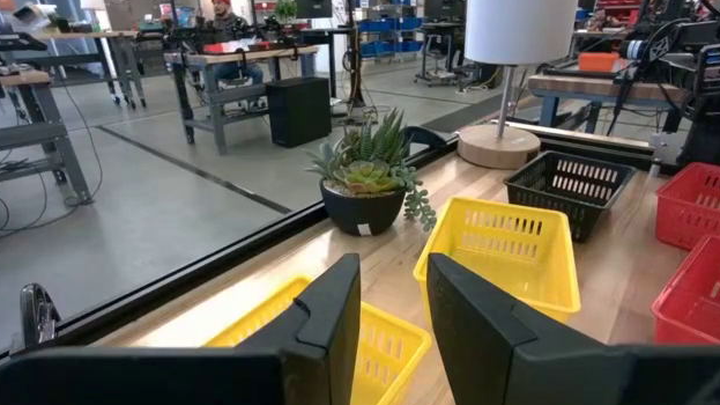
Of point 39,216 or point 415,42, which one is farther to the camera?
point 415,42

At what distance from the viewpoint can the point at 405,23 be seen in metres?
4.50

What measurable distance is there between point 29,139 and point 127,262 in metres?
1.00

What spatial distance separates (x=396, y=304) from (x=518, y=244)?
0.15 meters

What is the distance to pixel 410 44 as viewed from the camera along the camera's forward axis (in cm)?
465.2

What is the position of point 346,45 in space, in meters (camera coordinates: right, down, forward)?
(-0.140, -1.590, 3.812)

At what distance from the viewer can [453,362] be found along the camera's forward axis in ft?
0.28

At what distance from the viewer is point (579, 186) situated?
0.53 meters

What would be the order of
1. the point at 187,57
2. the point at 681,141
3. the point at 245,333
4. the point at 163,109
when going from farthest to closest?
the point at 163,109, the point at 187,57, the point at 681,141, the point at 245,333

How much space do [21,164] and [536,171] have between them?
3172 mm

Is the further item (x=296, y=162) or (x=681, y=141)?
(x=296, y=162)

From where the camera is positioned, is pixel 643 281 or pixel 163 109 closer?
pixel 643 281

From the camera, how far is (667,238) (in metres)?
0.41

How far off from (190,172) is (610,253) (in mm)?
3142

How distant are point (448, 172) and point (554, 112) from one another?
3.795 ft

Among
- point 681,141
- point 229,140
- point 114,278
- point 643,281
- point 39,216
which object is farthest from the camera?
point 229,140

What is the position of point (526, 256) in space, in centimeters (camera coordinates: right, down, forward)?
(17.1, 5.5, 38.0)

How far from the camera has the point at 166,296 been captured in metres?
0.35

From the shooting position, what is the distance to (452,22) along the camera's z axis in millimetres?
4285

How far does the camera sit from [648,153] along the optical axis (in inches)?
24.42

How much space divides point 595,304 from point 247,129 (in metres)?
4.05

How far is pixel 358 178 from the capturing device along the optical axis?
1.369 feet

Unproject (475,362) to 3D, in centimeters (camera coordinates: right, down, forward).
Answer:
(2.3, 3.2, 7.3)
